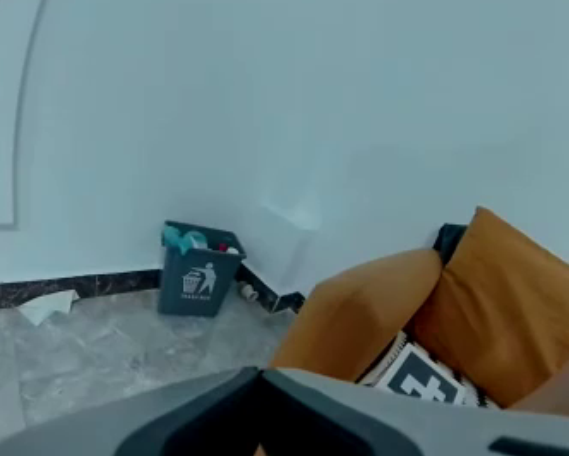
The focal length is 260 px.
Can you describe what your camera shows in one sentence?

A dark bin with a litter symbol stands in the corner of a pale-walled room with a grey marbled floor, with some litter nearby and an orange-brown cushioned seat and a black-and-white patterned cushion to the right.

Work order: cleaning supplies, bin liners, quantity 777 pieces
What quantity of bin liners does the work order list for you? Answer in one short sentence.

The work order lists 777 pieces.

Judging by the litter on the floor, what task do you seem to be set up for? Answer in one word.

Cleaning

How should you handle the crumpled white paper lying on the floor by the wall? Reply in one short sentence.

Pinch it gently by a raised edge and lift it straight up so it doesn't tear.

Measure how far the small waste bin near <201, 266> and the point at <487, 120> are from each other. Answer in a sentence.

It's about 38.4 inches.

Estimate how far from the lens the point at <149, 69> is. Tell me briefly.

Approximately 23.4 inches.

How far is the point at <484, 102> from me, looking through this camera? Tell me briefly.

Estimated at 25.9 inches.

